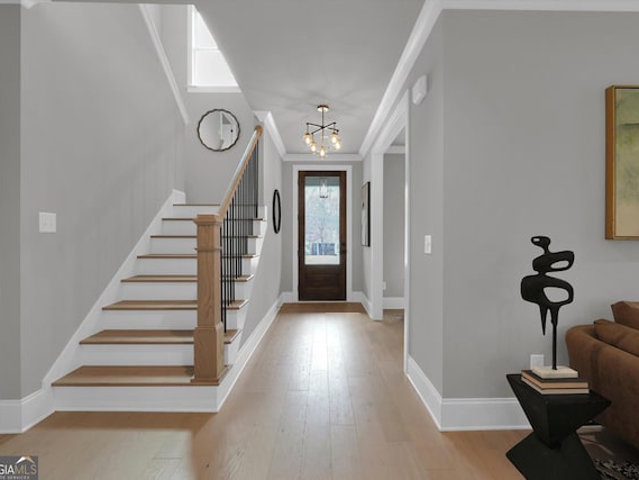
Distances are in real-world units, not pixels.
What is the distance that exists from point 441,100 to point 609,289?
1522mm

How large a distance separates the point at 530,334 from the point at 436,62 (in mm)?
1763

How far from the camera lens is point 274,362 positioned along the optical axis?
12.1ft

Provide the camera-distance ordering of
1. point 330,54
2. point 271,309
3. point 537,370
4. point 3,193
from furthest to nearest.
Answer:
point 271,309 → point 330,54 → point 3,193 → point 537,370

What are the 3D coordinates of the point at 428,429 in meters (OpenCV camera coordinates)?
(0.64, 1.12, 2.39)

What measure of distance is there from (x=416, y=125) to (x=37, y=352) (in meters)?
2.98

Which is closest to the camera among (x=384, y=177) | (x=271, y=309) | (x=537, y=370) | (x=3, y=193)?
(x=537, y=370)

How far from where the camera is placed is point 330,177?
717cm

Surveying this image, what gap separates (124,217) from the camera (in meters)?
3.70

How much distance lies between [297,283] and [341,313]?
4.16 feet

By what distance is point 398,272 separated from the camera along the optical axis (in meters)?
6.62

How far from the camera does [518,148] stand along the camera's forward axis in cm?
241

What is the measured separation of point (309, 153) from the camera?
689 cm

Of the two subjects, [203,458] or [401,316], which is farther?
[401,316]

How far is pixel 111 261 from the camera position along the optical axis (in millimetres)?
3481

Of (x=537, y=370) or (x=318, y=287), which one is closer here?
(x=537, y=370)

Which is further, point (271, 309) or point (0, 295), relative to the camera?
point (271, 309)

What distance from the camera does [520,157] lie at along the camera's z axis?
95.0 inches

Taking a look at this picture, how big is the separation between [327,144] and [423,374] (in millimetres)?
4287

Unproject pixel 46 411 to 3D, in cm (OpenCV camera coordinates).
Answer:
(-171, 108, 258)

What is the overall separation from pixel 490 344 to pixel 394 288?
13.8 feet

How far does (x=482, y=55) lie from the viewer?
2397mm

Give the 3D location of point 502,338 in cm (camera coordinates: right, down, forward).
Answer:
(109, 59, 241)
